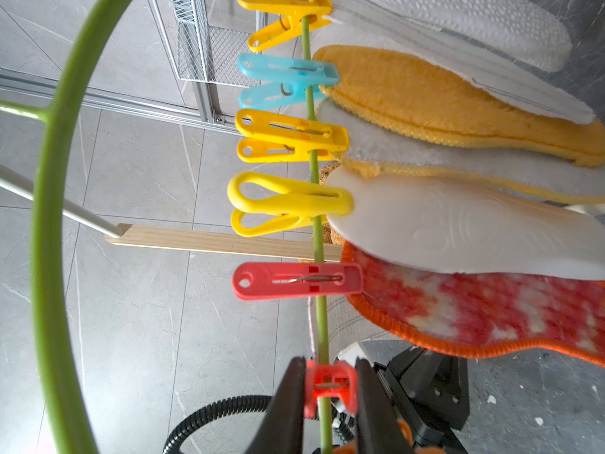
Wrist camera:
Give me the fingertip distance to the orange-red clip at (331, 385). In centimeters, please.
0.7
